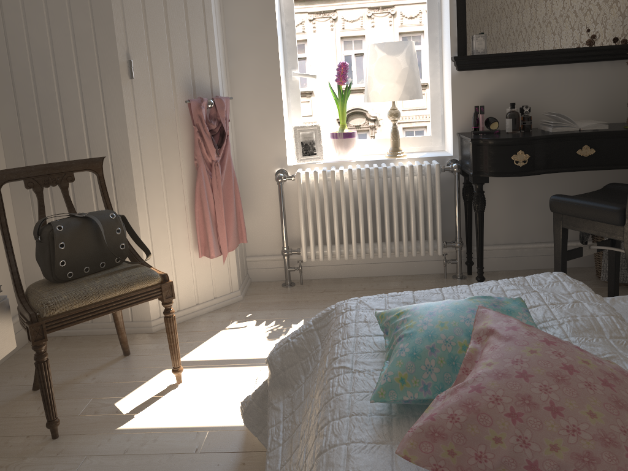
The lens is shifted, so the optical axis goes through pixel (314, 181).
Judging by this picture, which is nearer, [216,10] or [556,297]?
[556,297]

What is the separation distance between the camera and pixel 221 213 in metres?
2.80

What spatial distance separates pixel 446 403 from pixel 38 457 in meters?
1.53

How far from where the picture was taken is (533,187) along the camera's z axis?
308 centimetres

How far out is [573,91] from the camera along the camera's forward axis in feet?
9.78

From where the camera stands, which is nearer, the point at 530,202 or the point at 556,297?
the point at 556,297

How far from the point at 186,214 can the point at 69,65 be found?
884 mm

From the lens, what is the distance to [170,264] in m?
2.70

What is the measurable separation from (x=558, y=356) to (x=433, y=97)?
100 inches

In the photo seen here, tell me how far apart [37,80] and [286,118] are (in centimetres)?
132

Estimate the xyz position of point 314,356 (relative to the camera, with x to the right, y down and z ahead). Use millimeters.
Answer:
(3, 494, 1524)

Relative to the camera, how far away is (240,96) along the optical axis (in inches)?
122

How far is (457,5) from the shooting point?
2919 millimetres

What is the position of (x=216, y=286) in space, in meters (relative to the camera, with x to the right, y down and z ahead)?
(-0.52, 0.56, 2.89)

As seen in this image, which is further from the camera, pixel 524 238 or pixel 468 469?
pixel 524 238

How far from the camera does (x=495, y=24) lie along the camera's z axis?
2.94 meters

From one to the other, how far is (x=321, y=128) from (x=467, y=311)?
217 centimetres

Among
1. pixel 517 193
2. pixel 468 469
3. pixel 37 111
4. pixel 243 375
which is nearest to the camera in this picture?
pixel 468 469

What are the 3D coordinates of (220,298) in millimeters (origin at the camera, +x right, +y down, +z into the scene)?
(-502, 633, 2904)

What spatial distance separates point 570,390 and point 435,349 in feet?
0.93

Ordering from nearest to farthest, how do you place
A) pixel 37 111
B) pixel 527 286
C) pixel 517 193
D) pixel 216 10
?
pixel 527 286 < pixel 37 111 < pixel 216 10 < pixel 517 193

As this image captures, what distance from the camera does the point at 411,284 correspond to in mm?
3043

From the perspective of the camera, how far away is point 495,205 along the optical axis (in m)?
3.11
